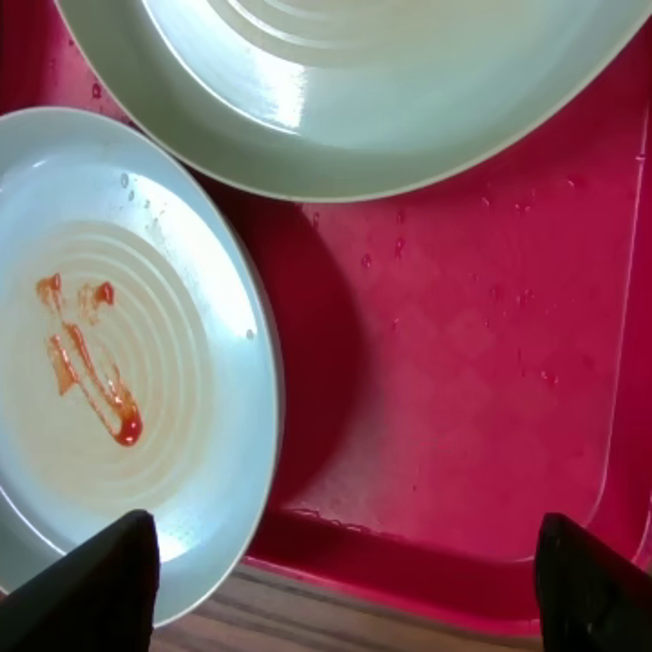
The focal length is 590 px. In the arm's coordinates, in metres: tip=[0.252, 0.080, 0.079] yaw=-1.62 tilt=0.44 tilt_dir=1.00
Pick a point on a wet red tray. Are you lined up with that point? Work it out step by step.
Wet red tray: at (486, 297)
Where the gripper would land: (459, 383)
Offset right in the picture ≈ 0.007 m
Offset up in the picture ≈ 0.025 m
Picture right, in the arm's axes = (cos(yaw), sin(yaw)) = (cos(-1.62), sin(-1.62)) = (-0.049, -0.999)
Picture up, in the arm's axes = (-sin(yaw), cos(yaw)) = (0.999, -0.049)
Move = offset right × picture right + offset up × picture up = 0.007 × (-0.049, -0.999) + 0.025 × (0.999, -0.049) = (0.025, -0.008) m
New position = tip + move = (0.252, 0.080) + (0.025, -0.008) = (0.277, 0.072) m
Length of the move = √(0.025² + (-0.008)²) = 0.026 m
Lined up (within 0.02 m)? 0.026 ≥ 0.02, so no
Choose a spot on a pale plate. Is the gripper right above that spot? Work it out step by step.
Pale plate: at (55, 198)
Where the gripper would land: (459, 383)
Offset right in the picture ≈ -0.150 m
Offset up in the picture ≈ 0.053 m
Picture right, in the arm's axes = (cos(yaw), sin(yaw)) = (cos(-1.62), sin(-1.62)) = (-0.049, -0.999)
Picture up, in the arm's axes = (-sin(yaw), cos(yaw)) = (0.999, -0.049)
Move = offset right × picture right + offset up × picture up = -0.150 × (-0.049, -0.999) + 0.053 × (0.999, -0.049) = (0.060, 0.147) m
New position = tip + move = (0.252, 0.080) + (0.060, 0.147) = (0.312, 0.227) m
Length of the move = √(0.060² + 0.147²) = 0.159 m
Lined up (within 0.02 m)? 0.159 ≥ 0.02, so no
